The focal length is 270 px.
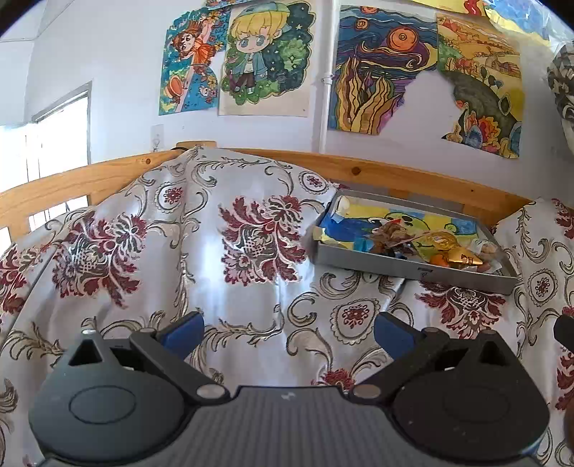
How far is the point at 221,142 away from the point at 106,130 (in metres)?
0.593

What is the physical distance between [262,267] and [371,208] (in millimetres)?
316

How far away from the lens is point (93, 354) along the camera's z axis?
0.070 metres

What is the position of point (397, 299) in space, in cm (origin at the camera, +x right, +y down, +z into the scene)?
(15.6, 7.3, 35.8)

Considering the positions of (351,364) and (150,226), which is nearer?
(351,364)

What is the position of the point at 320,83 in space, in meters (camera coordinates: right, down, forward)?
(0.078, -0.413, 0.571)

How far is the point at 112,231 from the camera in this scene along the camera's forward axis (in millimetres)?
322

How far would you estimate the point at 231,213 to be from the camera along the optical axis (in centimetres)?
41.6

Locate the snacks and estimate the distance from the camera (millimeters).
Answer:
[441,248], 392 millimeters

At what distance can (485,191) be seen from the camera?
486 millimetres

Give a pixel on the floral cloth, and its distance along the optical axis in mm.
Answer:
[233, 252], 379 mm

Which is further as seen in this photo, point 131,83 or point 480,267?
point 131,83

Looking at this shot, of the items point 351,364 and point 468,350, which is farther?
point 351,364

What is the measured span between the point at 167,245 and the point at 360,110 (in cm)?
52.9

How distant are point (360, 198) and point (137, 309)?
0.499 metres

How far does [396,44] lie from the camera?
474 millimetres

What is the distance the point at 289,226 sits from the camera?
0.429 metres

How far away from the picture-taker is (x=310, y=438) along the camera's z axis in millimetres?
44

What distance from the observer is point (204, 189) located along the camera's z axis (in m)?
0.412
